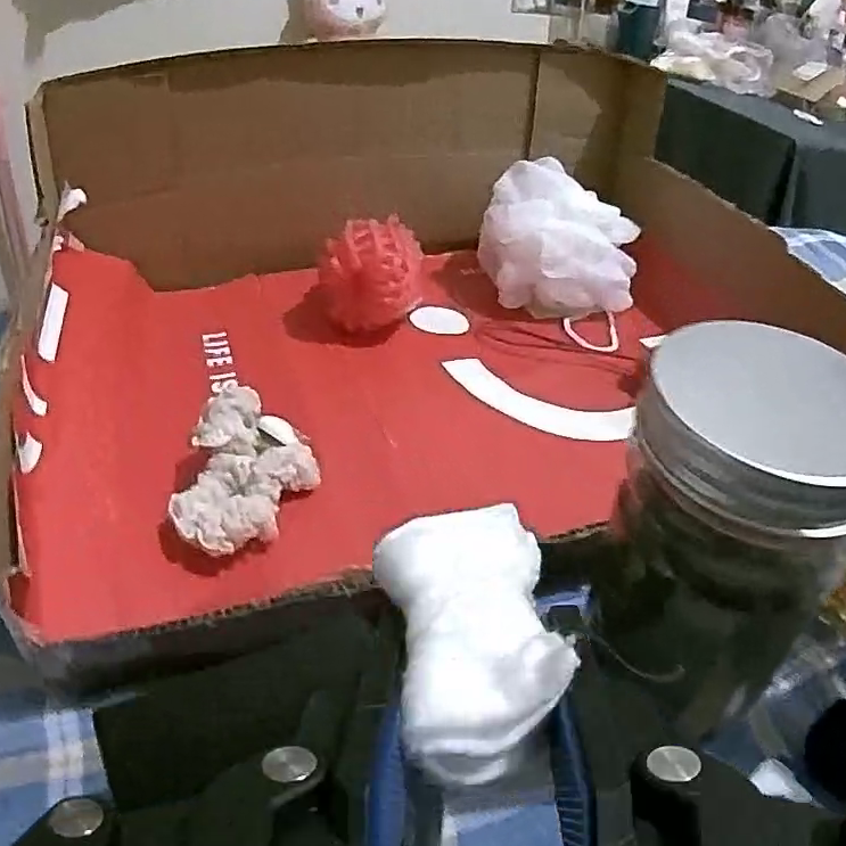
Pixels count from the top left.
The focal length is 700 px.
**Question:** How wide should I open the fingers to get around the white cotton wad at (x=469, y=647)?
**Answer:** 2.3 cm

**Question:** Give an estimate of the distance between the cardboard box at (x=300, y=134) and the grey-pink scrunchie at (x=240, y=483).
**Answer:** 21.6 cm

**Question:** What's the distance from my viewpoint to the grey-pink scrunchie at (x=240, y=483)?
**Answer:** 24.3 cm

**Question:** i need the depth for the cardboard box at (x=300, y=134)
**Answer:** 35.3 cm

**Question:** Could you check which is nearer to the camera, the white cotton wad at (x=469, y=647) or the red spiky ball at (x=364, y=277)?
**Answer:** the white cotton wad

